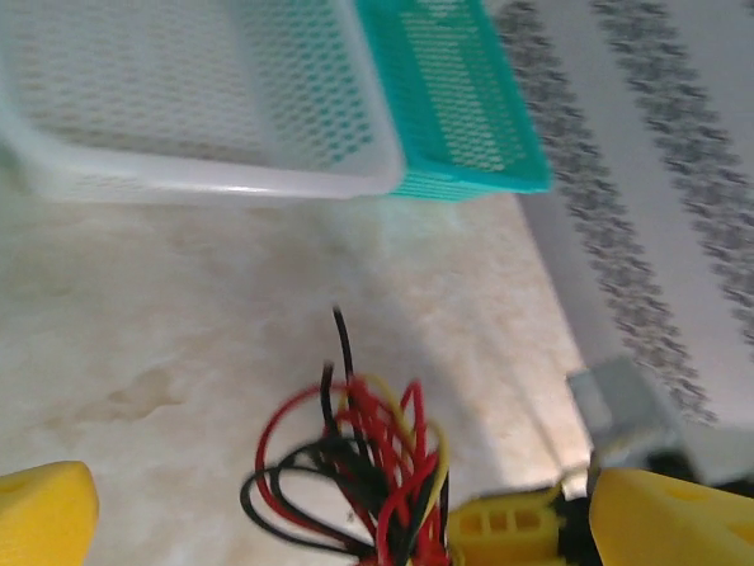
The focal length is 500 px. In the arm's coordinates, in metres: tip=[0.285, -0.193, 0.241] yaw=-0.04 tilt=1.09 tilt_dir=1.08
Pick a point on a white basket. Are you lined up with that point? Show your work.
White basket: at (121, 100)
Spot straight below the gripper: (51, 532)
Error right in the picture ≈ -0.026 m, ignoring height (the point only appears right of the landing spot because of the viewpoint)
Error up in the picture ≈ 0.275 m
Picture right, in the arm's axes = (cos(yaw), sin(yaw)) = (cos(-0.04), sin(-0.04)) = (0.999, -0.040)
Picture up, in the arm's axes = (-sin(yaw), cos(yaw)) = (0.040, 0.999)
Move = error right · picture right + error up · picture up = -0.026 · (0.999, -0.040) + 0.275 · (0.040, 0.999) = (-0.015, 0.276) m
New position = tip + move = (0.285, -0.193) + (-0.015, 0.276) = (0.270, 0.083) m
Length of the move = √((-0.015)² + 0.276²) = 0.276 m
Lined up (within 0.02 m)? 0.276 ≥ 0.02, so no
